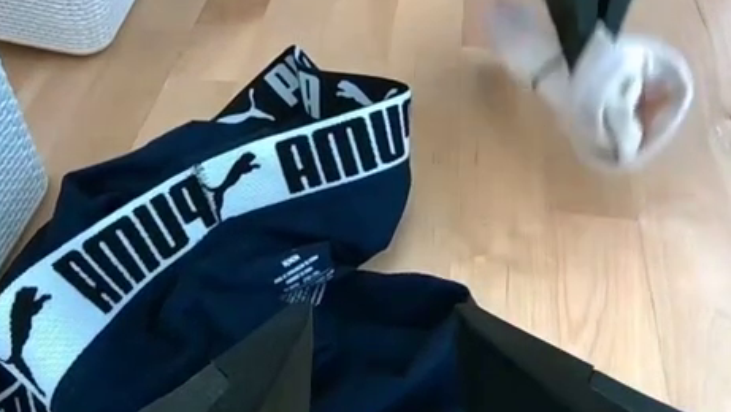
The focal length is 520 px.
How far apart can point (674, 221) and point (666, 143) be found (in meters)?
0.057

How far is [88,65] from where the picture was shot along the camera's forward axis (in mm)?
329

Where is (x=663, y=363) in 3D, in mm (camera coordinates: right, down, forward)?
(129, 69, 229)

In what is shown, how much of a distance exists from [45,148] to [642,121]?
1.007ft

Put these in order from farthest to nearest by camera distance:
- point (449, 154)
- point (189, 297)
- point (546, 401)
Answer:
point (449, 154) → point (189, 297) → point (546, 401)

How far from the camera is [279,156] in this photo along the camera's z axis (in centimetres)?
21.8

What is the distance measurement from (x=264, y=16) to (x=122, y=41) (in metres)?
0.099

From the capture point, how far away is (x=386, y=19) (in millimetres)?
370

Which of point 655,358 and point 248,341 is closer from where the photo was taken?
point 248,341

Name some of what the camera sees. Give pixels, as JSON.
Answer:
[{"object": "white band", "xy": [259, 183]}]

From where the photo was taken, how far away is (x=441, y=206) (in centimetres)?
27.4

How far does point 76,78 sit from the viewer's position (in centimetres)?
32.1

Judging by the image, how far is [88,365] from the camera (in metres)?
0.146

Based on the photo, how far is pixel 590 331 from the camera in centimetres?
23.6

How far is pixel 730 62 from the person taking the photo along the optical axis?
0.352m

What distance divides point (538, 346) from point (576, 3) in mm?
189

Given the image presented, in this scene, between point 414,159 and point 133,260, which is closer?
point 133,260

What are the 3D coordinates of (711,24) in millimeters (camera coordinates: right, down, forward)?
(233, -122, 377)
